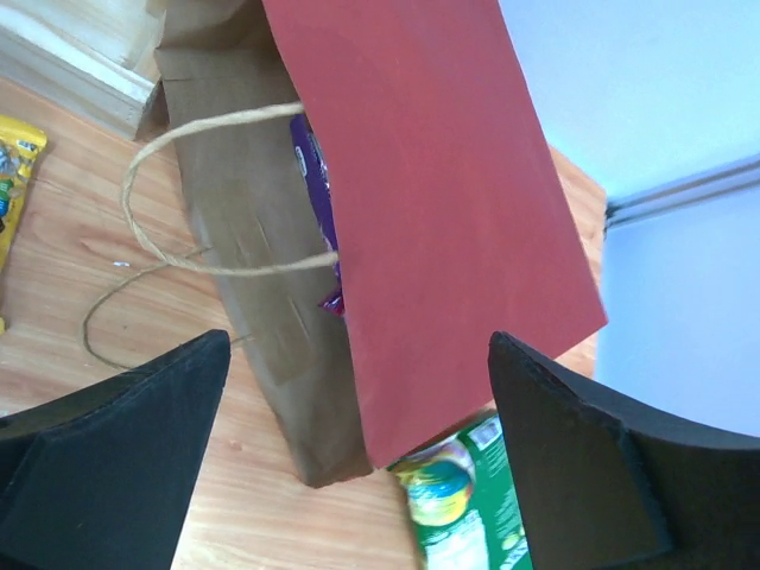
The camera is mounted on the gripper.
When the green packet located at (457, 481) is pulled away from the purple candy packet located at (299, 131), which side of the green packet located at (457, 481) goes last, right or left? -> Left.
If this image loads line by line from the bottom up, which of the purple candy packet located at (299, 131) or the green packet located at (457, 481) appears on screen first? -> The green packet.
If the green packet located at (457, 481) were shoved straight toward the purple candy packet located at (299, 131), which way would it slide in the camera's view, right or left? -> Left.
